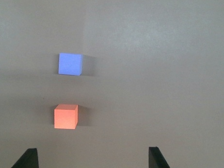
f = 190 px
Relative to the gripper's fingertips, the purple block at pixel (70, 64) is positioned eighty-five millimetres left, sixty-nine millimetres up and three hundred seventy-five millimetres forward.
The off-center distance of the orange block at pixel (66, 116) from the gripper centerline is one hundred four millimetres left.
